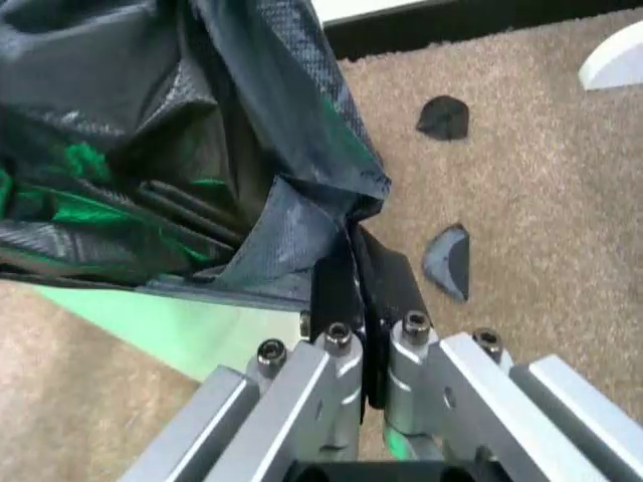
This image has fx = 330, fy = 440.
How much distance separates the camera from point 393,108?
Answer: 446 millimeters
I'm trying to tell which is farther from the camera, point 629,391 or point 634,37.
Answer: Point 634,37
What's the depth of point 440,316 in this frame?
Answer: 319 millimeters
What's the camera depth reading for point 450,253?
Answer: 339 millimeters
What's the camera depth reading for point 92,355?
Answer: 378 millimeters
